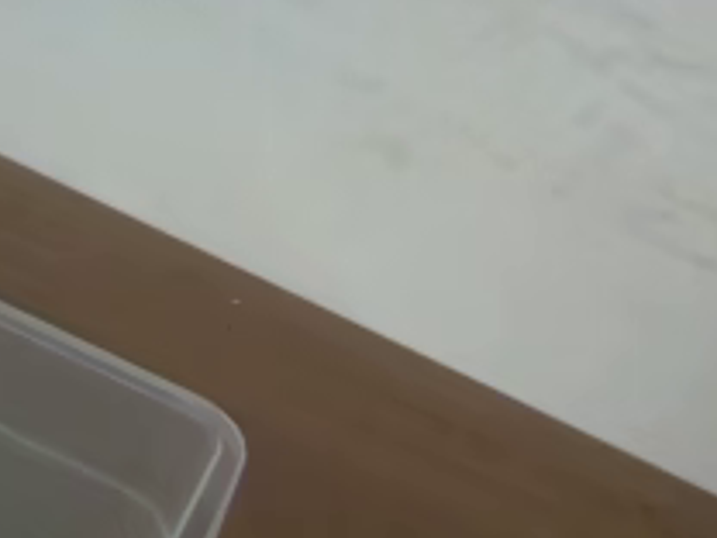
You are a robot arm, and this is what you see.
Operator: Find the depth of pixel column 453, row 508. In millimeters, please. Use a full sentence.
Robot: The camera sees pixel column 453, row 508 at a depth of 510 millimeters.
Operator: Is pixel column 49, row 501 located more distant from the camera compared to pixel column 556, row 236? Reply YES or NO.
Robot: NO
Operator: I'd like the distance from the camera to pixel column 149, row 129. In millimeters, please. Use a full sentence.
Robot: The image puts pixel column 149, row 129 at a depth of 630 millimeters.
